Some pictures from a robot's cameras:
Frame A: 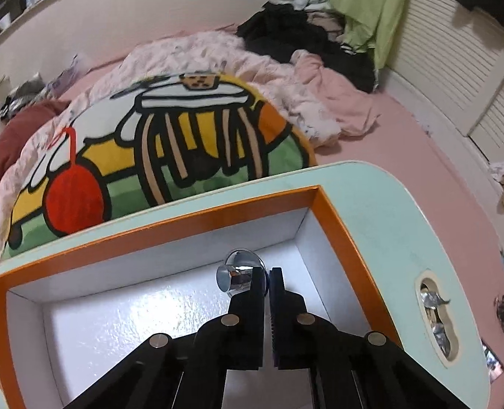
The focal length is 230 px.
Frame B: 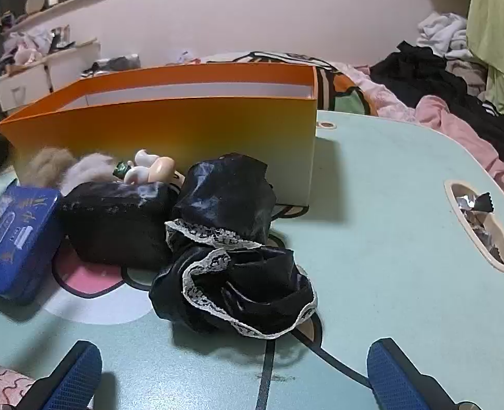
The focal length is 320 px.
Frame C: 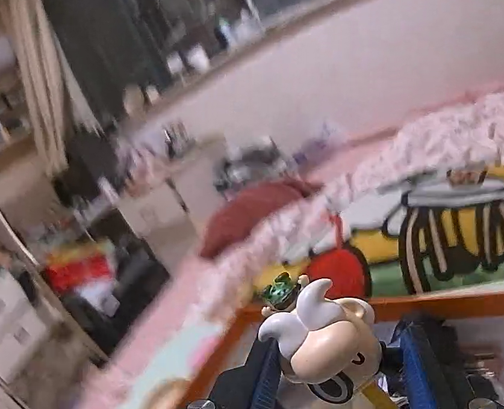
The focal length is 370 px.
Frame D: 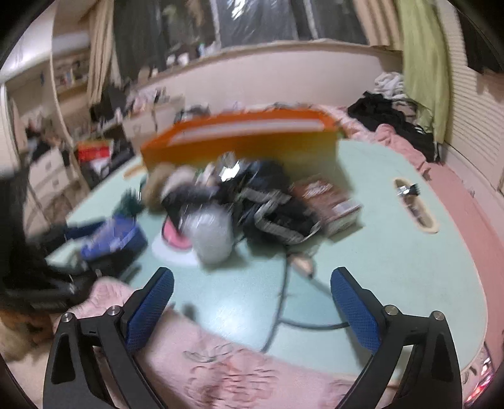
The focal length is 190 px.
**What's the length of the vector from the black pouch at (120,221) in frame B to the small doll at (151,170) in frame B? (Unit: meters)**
The real-world distance between the black pouch at (120,221) in frame B and the small doll at (151,170) in frame B is approximately 0.04 m.

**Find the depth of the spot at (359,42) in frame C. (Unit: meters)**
The camera sees the spot at (359,42) in frame C at a depth of 1.25 m.

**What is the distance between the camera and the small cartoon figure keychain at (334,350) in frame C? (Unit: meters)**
The estimated depth of the small cartoon figure keychain at (334,350) in frame C from the camera is 0.10 m.

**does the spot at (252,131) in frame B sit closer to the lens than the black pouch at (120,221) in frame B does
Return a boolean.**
False

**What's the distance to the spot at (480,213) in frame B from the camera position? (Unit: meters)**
The photo places the spot at (480,213) in frame B at a depth of 0.20 m.

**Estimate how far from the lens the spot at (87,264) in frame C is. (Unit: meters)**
The estimated depth of the spot at (87,264) in frame C from the camera is 1.70 m.

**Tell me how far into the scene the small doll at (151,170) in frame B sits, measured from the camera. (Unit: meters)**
The distance from the camera to the small doll at (151,170) in frame B is 0.16 m.

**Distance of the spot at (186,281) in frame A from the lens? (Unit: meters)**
The distance between the lens and the spot at (186,281) in frame A is 0.15 m.

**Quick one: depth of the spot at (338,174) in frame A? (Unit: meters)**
The spot at (338,174) in frame A is at a depth of 0.22 m.

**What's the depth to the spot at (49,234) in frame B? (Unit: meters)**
Looking through the camera, the spot at (49,234) in frame B is about 0.14 m away.

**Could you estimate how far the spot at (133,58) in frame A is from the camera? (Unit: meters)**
The spot at (133,58) in frame A has a depth from the camera of 0.54 m.

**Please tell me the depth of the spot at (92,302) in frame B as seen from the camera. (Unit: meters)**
The camera's distance to the spot at (92,302) in frame B comes out to 0.13 m.

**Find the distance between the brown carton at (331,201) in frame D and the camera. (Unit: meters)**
The distance between the lens and the brown carton at (331,201) in frame D is 0.16 m.

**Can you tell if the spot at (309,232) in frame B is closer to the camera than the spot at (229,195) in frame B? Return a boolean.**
False

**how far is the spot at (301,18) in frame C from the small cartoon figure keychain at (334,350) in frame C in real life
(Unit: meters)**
Between the small cartoon figure keychain at (334,350) in frame C and the spot at (301,18) in frame C, the distance is 1.43 m.

